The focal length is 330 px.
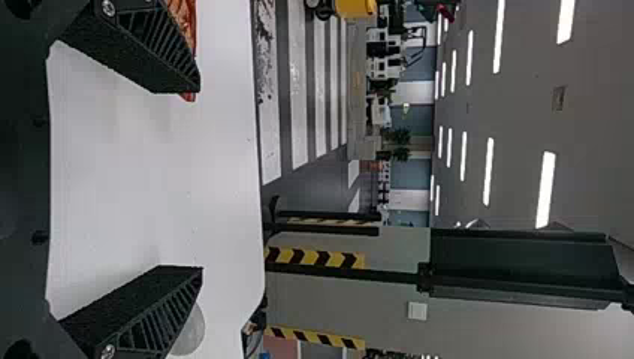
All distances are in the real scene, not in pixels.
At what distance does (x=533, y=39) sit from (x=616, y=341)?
367.8 cm

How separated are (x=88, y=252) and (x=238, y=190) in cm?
27.2

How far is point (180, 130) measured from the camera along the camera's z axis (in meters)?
0.390

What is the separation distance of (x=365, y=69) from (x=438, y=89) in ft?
19.688

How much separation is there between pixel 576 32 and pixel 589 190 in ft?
5.193

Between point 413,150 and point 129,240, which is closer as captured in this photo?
point 129,240

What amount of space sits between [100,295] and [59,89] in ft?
0.587

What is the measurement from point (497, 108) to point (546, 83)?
1.875 m

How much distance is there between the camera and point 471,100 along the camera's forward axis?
7.426 meters

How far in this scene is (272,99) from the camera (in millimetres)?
2643

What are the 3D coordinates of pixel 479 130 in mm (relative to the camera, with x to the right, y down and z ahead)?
(3271, -984, 6737)

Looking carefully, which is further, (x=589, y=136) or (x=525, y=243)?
(x=589, y=136)

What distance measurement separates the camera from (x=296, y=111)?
327.3cm

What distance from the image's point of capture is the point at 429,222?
14098mm

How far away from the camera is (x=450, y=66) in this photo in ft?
34.124

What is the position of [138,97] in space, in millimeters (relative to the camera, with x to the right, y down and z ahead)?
(-185, -81, 326)

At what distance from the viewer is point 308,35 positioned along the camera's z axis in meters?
3.585

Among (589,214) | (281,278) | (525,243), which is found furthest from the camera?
(589,214)

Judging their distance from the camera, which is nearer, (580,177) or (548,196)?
(580,177)

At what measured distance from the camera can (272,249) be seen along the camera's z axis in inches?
96.70

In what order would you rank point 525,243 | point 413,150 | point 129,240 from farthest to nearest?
point 413,150 → point 525,243 → point 129,240

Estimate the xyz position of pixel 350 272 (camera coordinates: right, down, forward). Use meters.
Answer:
(0.129, 0.431, 1.475)

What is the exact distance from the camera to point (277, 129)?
2765mm
